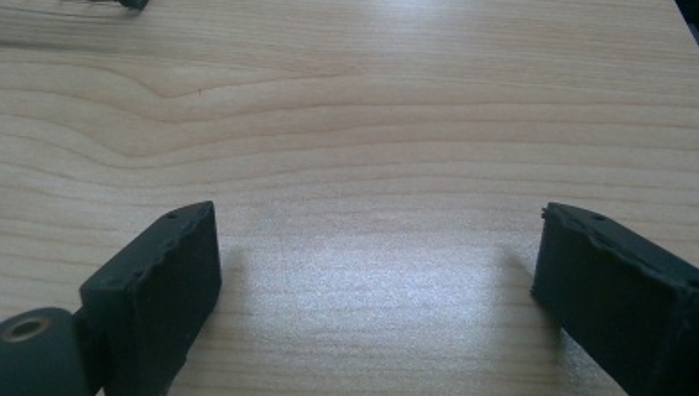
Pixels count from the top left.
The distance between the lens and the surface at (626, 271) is 6.6 centimetres.
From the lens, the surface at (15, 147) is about 12.3 centimetres away.
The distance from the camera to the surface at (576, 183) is 12.2 centimetres.
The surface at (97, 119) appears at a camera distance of 12.9 centimetres.
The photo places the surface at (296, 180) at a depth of 12.0 centimetres.
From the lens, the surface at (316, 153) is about 12.5 centimetres away.
